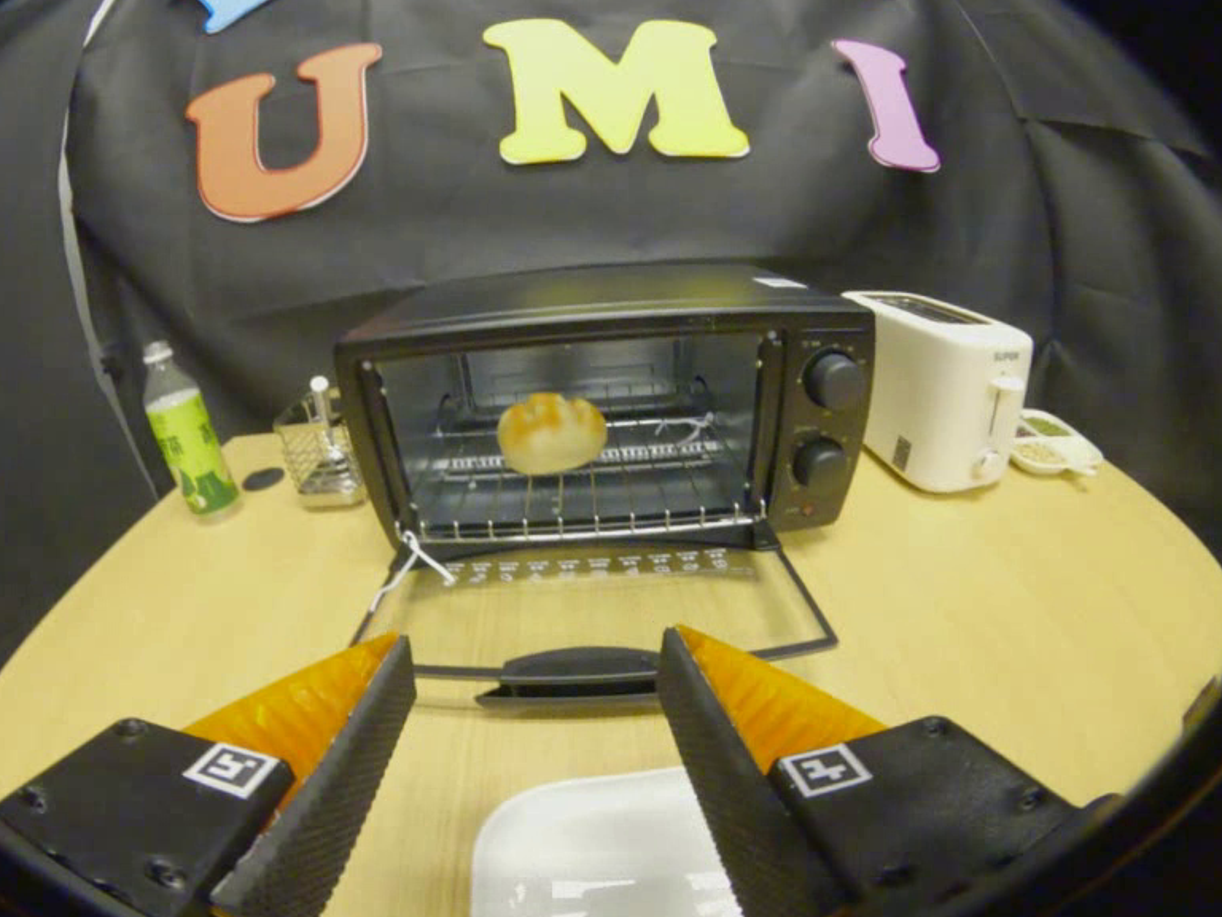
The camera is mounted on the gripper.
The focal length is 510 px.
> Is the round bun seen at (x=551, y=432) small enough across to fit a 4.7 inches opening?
Yes.
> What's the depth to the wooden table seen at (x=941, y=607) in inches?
9.9 inches.
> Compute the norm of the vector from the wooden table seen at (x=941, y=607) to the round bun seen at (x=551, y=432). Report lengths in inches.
12.5 inches.
